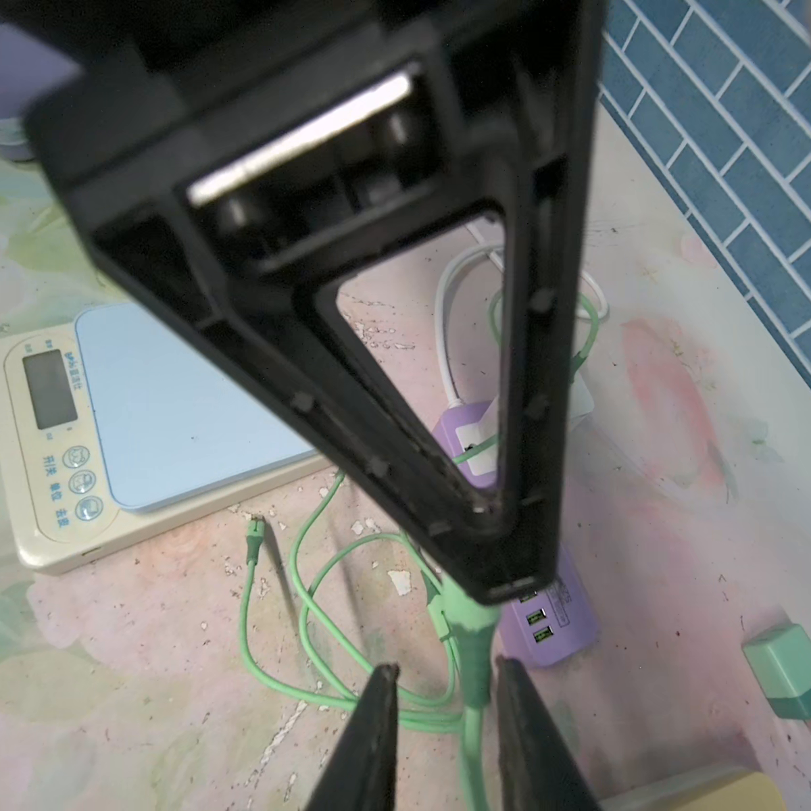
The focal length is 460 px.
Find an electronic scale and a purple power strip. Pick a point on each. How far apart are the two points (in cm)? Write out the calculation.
Electronic scale: at (135, 440), depth ≈ 24.8 cm
Purple power strip: at (545, 623), depth ≈ 27.3 cm
Gap across the image ≈ 25.2 cm
Depth gap = 27.3 - 24.8 = 2.5 cm
Total distance = sqrt(gap across the image^2 + depth gap^2) = sqrt(25.2^2 + 2.5^2) = 25.3 cm
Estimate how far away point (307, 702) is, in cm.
24.7
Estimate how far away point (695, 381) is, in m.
0.452
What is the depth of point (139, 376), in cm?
26.4
